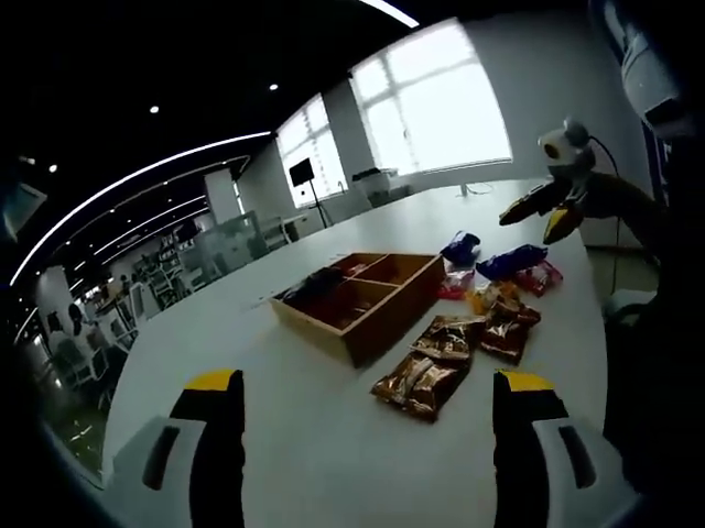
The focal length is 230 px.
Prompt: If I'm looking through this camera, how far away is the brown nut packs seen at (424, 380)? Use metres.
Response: 0.170 m

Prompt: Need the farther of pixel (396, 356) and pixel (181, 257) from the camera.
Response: pixel (181, 257)

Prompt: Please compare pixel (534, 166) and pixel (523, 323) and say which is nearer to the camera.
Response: pixel (523, 323)

